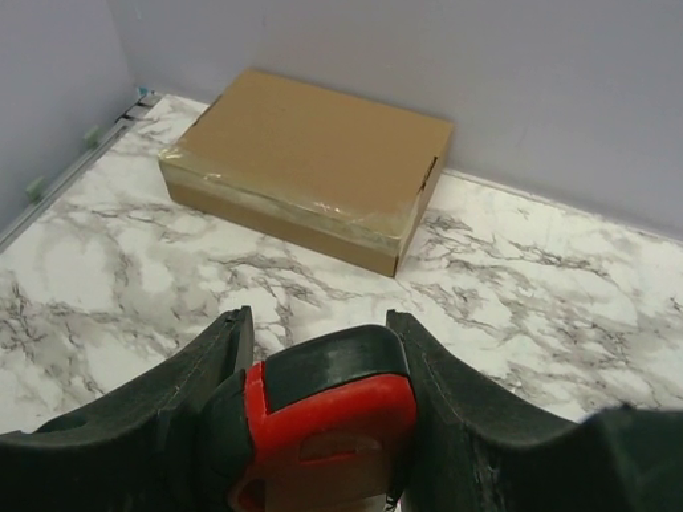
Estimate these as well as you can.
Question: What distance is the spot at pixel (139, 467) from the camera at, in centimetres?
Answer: Around 6.8 cm.

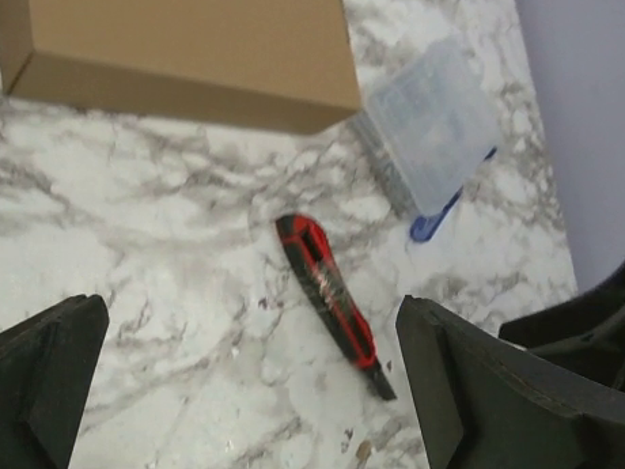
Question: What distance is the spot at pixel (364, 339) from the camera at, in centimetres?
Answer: Around 45.5 cm.

